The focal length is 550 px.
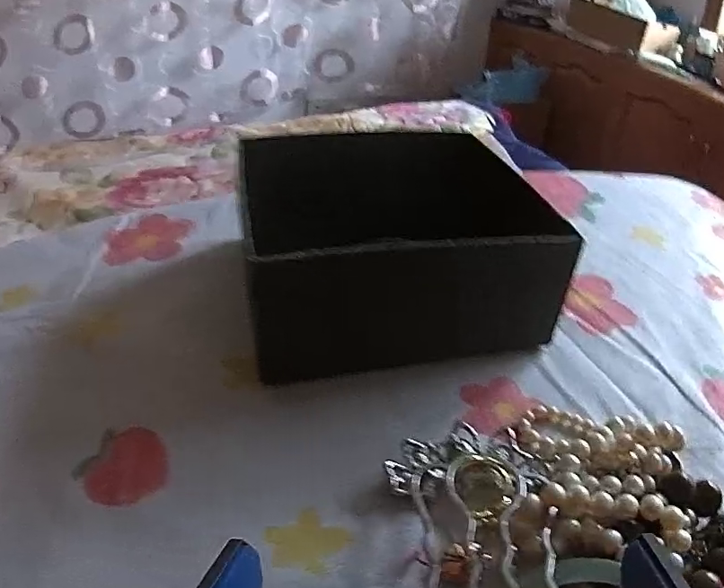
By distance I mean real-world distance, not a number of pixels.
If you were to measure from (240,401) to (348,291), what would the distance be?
60mm

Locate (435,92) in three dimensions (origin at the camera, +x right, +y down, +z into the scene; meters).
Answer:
(0.274, -0.842, 2.164)

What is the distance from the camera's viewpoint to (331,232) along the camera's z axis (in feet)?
0.983

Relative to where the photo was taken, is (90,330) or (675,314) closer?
(90,330)

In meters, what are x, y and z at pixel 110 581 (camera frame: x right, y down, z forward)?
(-0.081, 0.082, 0.140)

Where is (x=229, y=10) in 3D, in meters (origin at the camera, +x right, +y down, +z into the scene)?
(-0.496, -1.027, 1.757)

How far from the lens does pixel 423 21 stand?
197.8 cm

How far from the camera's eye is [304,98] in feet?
6.753

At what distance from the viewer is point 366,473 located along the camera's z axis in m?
0.178

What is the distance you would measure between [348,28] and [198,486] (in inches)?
81.13

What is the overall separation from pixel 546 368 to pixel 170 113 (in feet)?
6.512

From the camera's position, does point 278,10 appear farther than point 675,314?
Yes

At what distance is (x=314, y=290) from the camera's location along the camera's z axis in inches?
7.40

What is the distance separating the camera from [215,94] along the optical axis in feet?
6.306

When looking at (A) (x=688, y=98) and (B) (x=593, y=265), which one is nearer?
(B) (x=593, y=265)

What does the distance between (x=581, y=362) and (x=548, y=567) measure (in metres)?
0.119

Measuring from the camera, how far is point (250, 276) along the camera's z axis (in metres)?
0.180

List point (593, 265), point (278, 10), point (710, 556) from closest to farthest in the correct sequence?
point (710, 556) < point (593, 265) < point (278, 10)

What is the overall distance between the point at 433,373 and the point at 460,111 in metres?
1.275

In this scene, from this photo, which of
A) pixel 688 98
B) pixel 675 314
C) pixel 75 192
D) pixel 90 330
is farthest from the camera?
pixel 688 98

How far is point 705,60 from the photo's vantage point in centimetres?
149.7

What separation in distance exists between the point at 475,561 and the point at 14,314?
25.2 centimetres

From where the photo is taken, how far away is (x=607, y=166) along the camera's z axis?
1.660 meters
